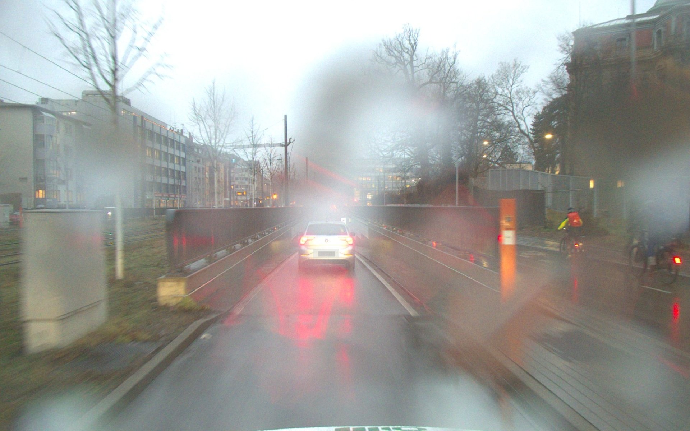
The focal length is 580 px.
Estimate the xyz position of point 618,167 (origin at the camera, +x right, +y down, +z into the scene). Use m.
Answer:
(29.99, -4.69, 64.94)

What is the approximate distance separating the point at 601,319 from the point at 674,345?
1.25 metres

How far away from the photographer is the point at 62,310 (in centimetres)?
587

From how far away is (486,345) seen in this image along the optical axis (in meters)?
6.44

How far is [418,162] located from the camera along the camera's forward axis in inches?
2702

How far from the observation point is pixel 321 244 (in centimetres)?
1647

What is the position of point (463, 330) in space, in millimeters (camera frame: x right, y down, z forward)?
(1454, 1462, 7499)

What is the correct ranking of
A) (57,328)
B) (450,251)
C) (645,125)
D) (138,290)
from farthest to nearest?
1. (645,125)
2. (450,251)
3. (138,290)
4. (57,328)

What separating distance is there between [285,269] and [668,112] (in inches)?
2249

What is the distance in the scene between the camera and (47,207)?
19.3ft

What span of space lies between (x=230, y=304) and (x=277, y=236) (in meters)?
15.2

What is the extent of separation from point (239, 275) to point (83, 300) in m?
7.50

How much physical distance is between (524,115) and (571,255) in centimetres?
4426

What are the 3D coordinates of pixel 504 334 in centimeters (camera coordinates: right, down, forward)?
(184, 140, 694)

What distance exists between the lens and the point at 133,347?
650 cm

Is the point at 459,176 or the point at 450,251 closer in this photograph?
the point at 450,251

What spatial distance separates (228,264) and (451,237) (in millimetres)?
5228

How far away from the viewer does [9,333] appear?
677cm

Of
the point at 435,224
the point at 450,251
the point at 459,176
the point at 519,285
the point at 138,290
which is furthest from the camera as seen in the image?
the point at 459,176

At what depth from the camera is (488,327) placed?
7124 millimetres

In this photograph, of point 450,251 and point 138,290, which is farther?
point 450,251

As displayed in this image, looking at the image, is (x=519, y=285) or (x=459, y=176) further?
(x=459, y=176)

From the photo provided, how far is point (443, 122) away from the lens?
220ft
